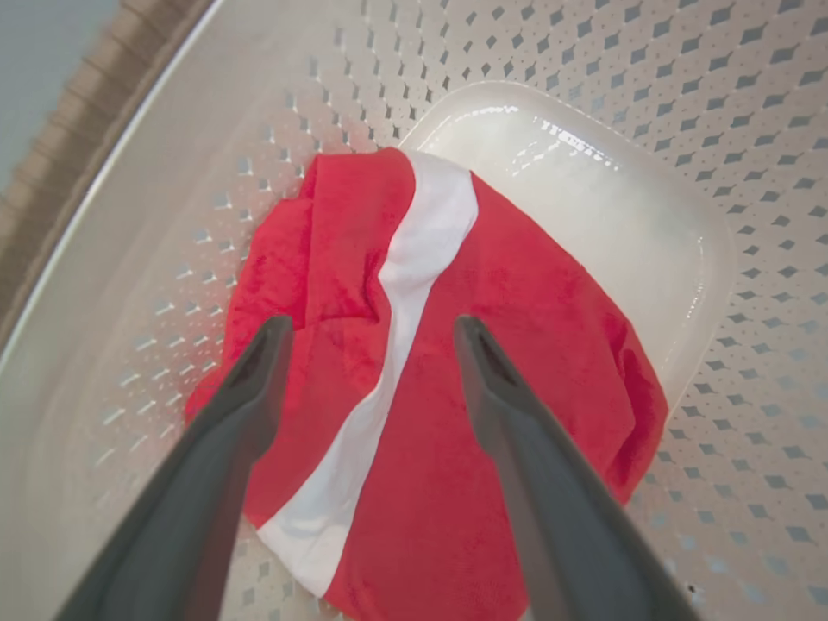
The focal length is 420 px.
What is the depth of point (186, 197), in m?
0.13
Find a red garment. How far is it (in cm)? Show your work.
Position in the image: (398, 229)
Opposite edges: (269, 547), (553, 241)
Span in pixels = √((553 − 269)² + (547 − 241)²) = 417 px
Real span ≈ 17.5 cm
Distance from the camera = focal length × real span ÷ span in pixels = 420 × 17.5 ÷ 417 = 17.6 cm
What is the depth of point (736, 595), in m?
0.13
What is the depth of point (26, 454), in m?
0.12
